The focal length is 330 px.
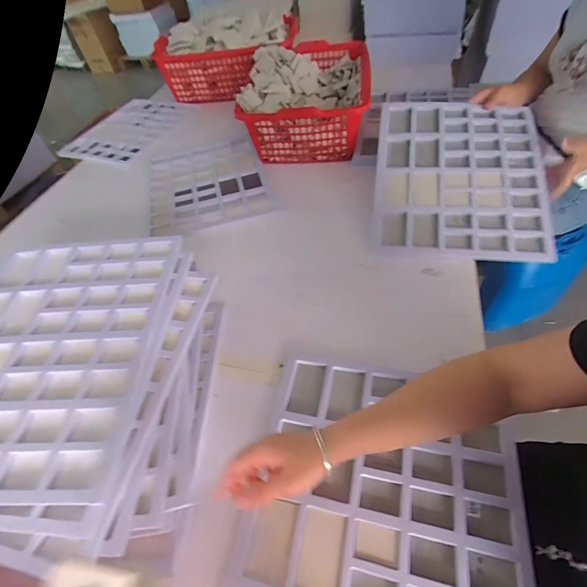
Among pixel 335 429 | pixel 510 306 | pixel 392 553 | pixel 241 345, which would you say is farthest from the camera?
pixel 510 306

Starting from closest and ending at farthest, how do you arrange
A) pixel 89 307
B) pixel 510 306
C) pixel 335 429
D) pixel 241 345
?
pixel 335 429 → pixel 89 307 → pixel 241 345 → pixel 510 306

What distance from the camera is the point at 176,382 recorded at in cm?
50.4

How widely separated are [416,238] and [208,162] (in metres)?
0.670

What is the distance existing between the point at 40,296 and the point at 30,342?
95 mm

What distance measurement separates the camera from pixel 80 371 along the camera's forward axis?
0.458 m

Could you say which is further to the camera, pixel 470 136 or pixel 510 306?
pixel 510 306

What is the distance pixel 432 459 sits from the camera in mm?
465

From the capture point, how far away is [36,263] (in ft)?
2.051

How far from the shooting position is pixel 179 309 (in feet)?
1.825

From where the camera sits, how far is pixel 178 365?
0.514 meters

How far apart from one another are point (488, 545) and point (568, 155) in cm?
72.0

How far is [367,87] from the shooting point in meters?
1.095

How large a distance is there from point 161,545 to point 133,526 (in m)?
0.058

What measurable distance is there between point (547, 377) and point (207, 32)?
1.390 metres

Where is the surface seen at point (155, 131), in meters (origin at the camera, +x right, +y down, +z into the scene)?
(-0.480, -0.562, 1.146)

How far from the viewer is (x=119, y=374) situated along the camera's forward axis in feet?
1.483

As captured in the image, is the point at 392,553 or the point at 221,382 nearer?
the point at 392,553

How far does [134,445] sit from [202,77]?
1.213m

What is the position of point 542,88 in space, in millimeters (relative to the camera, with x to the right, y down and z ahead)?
(624, -515, 828)

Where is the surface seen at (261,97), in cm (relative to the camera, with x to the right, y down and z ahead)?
(-8.6, -52.7, 88.7)

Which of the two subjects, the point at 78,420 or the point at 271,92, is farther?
the point at 271,92

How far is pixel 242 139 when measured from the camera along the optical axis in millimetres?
1043
